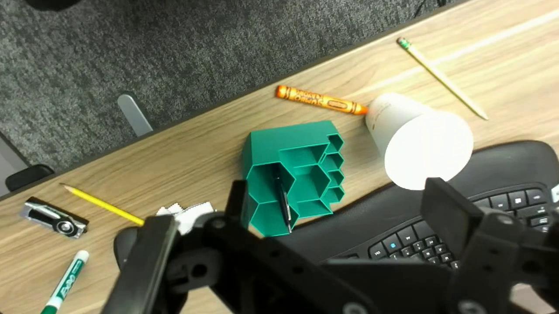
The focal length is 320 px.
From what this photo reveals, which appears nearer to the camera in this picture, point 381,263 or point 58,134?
point 381,263

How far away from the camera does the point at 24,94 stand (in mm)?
1134

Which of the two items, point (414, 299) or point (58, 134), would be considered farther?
point (58, 134)

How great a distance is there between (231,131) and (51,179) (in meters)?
0.257

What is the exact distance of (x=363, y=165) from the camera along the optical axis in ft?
1.553

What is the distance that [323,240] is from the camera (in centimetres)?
50.9

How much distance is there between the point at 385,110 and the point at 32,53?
3.973 feet

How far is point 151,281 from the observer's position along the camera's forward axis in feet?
0.283

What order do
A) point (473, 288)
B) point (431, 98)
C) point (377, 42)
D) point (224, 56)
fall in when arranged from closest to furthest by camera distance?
point (473, 288)
point (377, 42)
point (431, 98)
point (224, 56)

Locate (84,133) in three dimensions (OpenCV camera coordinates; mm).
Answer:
(-742, -91, 1215)

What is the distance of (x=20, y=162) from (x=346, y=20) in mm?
1322

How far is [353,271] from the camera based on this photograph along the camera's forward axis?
9.3 cm

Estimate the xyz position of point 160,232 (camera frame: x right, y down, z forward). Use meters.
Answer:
(-0.040, 0.025, 0.106)

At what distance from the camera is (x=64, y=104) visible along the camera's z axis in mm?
1159

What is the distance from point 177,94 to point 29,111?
0.537 m

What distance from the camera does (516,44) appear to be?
0.408 meters

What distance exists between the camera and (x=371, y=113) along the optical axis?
1.345 ft

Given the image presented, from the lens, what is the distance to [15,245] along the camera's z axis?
48.8cm

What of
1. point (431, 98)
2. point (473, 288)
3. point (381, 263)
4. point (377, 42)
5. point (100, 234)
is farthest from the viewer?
point (100, 234)

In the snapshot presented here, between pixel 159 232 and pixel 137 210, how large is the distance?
1.341ft

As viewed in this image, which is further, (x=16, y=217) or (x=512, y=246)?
(x=16, y=217)

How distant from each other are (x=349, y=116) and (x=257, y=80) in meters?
0.799

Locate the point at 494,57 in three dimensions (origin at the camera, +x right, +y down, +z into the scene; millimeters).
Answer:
(276, -129, 414)
